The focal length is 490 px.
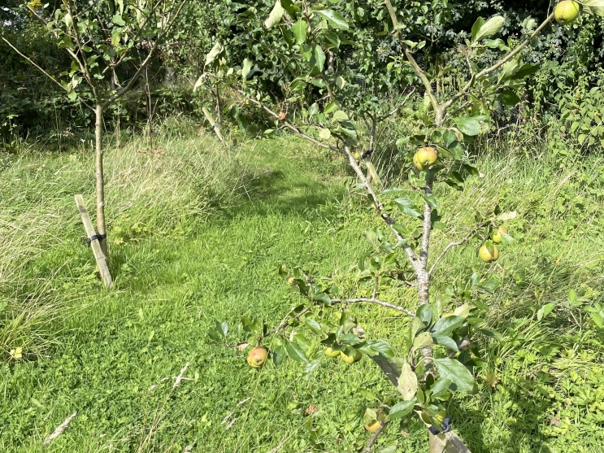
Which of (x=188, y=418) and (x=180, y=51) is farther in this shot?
(x=180, y=51)

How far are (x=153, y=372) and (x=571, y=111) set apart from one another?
15.9ft

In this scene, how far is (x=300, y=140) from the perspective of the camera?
274 inches

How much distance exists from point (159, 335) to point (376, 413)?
6.46ft

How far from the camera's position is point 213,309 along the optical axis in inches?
127

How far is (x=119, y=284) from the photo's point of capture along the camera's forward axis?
345 centimetres

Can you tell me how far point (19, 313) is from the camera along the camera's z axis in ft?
9.58

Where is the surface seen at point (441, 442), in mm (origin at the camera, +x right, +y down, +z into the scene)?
(404, 628, 1448)

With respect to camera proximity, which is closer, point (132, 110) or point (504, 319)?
point (504, 319)

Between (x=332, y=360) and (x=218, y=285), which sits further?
(x=218, y=285)

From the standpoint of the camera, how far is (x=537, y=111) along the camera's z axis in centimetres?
586

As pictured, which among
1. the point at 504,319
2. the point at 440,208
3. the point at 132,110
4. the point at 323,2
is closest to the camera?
the point at 323,2

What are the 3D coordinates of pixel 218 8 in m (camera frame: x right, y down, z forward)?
(-0.61, -1.59, 3.57)

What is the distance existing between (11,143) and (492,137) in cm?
563

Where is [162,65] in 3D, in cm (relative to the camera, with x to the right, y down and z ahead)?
(-232, -269, 819)

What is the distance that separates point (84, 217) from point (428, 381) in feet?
9.56

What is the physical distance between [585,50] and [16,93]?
22.7 ft

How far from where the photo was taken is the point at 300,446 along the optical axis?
2245 mm

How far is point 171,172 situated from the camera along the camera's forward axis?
190 inches

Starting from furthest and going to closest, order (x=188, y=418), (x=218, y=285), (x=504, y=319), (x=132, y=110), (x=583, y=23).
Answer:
1. (x=132, y=110)
2. (x=583, y=23)
3. (x=218, y=285)
4. (x=504, y=319)
5. (x=188, y=418)

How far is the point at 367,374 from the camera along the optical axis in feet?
8.77

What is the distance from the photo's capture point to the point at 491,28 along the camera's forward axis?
1.25 metres

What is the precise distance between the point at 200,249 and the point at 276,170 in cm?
224
